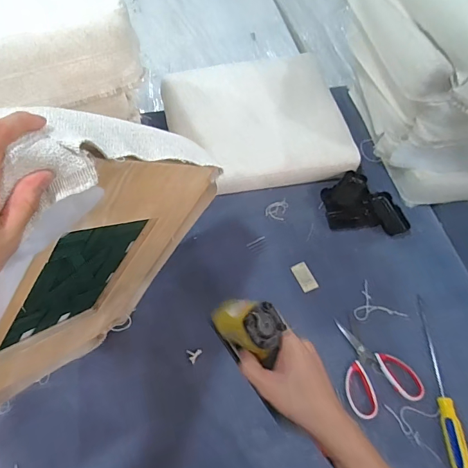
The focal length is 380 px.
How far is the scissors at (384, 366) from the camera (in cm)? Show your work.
Opposite edges: (335, 320), (423, 398)
Real size across the line of sight ≈ 22.4 cm
Apparent size = √((423 - 335)² + (398 - 320)²) = 118 px
Depth = focal length · real size / apparent size = 380 · 22.4 / 118 = 72.1 cm
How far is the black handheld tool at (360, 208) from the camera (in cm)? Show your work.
Opposite edges: (321, 200), (401, 209)
Real size across the line of sight ≈ 19.0 cm
Apparent size = √((401 - 321)² + (209 - 200)²) = 81 px
Depth = focal length · real size / apparent size = 380 · 19.0 / 81 = 89.1 cm
